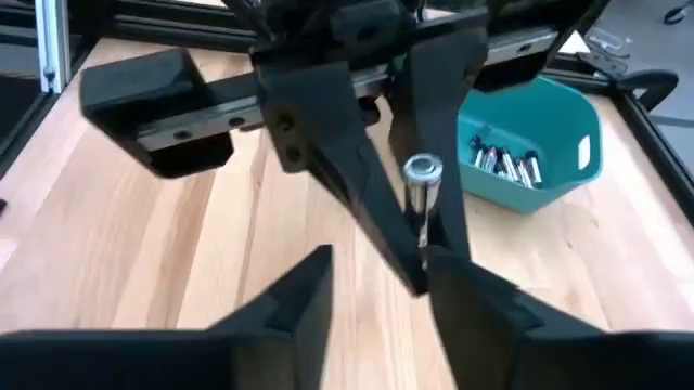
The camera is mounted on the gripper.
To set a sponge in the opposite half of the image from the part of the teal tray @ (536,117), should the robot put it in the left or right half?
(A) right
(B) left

B

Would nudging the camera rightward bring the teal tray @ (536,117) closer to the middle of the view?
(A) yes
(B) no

A

